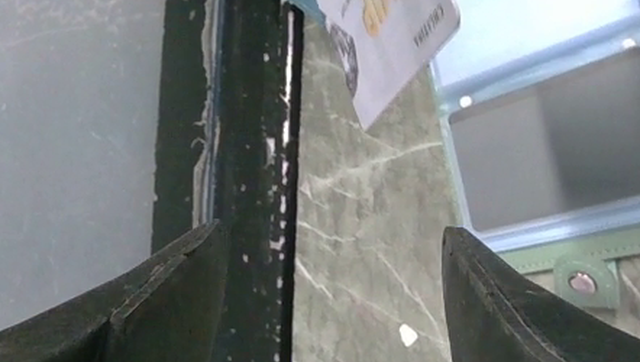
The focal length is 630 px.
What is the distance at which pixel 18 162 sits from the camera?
0.559m

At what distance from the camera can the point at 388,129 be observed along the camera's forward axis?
31.4cm

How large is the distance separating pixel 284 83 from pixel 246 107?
32 mm

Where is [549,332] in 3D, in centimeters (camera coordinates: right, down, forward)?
(3.1, 2.0, 8.2)

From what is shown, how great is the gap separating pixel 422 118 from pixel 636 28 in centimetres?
10.3

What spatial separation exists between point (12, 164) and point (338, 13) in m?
0.475

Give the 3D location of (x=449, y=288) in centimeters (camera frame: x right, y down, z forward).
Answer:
(2.8, 2.3, 13.5)

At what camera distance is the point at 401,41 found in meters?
0.149

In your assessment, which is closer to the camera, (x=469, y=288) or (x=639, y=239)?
(x=469, y=288)

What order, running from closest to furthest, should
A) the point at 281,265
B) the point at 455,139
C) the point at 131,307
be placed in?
the point at 131,307, the point at 455,139, the point at 281,265

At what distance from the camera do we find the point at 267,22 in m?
0.377

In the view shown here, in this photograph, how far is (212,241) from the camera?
0.459ft

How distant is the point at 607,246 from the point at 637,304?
2.4cm

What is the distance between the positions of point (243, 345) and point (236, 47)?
0.179m

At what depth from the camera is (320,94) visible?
13.59 inches

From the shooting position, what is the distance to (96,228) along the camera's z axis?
469 mm

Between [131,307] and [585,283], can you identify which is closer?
[131,307]

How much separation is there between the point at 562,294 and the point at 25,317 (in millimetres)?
440

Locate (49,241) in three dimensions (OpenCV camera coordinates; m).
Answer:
(-0.214, 0.047, 0.511)

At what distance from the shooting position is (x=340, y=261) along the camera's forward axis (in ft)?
1.068

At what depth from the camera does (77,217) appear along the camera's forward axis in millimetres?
486

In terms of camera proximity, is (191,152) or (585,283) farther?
(191,152)

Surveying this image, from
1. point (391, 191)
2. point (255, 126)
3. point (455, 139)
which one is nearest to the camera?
point (455, 139)
